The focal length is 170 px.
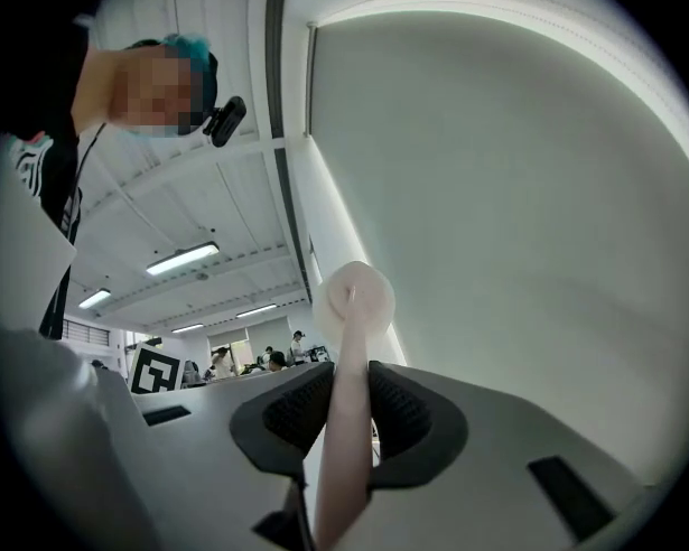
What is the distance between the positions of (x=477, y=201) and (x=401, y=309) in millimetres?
428

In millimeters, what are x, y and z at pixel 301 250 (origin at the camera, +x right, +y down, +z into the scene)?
(-783, -464, 3046)

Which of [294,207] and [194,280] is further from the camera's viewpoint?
[194,280]

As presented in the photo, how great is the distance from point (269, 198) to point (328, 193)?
61.97 inches

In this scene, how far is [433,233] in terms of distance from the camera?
0.36m

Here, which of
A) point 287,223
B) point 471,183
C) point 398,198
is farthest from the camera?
point 287,223

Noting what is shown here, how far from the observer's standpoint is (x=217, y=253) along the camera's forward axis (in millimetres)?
2636

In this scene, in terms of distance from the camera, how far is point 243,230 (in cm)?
241.6

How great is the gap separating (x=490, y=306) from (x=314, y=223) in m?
0.92

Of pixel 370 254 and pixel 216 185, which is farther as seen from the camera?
pixel 216 185

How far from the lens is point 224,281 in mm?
3456

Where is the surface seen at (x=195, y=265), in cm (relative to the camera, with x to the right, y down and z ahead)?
(-285.6, -18.7, 264.9)

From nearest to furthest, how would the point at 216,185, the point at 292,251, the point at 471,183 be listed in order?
the point at 471,183 < the point at 216,185 < the point at 292,251

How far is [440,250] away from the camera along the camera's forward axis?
350mm

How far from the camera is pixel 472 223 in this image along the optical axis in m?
0.26

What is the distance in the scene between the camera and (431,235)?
365 mm

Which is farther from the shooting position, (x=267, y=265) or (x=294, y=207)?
(x=267, y=265)

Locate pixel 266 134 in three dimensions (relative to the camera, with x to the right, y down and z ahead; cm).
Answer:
(-69.9, -124.2, 116.9)

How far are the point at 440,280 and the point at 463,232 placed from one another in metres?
0.13

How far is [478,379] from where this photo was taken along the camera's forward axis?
28.8cm

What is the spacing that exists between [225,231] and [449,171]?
9.490 feet

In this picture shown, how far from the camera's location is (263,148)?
50.25 inches

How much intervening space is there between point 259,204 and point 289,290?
9.911 ft
